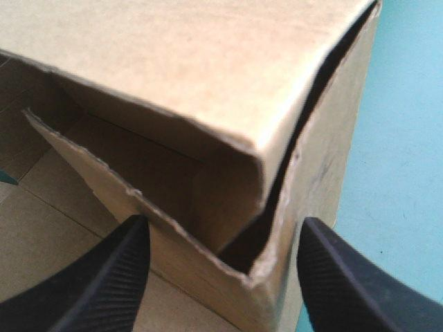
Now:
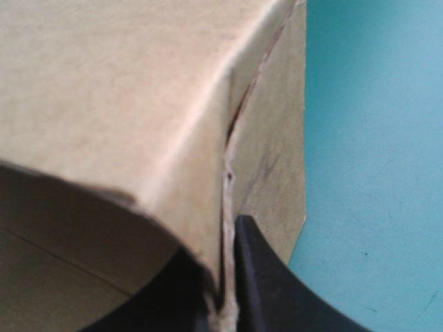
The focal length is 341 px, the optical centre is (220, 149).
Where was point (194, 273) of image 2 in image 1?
on the gripper
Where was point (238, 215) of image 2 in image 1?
moved
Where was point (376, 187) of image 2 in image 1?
[391, 188]
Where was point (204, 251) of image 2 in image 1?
moved
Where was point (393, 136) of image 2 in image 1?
[408, 139]
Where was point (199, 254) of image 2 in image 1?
moved
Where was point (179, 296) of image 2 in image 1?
on the gripper
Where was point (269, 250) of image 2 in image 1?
on the gripper
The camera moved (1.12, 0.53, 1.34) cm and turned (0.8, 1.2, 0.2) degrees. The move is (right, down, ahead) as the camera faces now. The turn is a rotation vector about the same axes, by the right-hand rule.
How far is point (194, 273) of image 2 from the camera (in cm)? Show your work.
Match in image 1: it moves with the camera, so can't triangulate
Depth ~ 8.2 cm
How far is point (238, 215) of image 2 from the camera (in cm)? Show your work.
Match in image 1: it moved, so can't triangulate
Depth ~ 11.7 cm
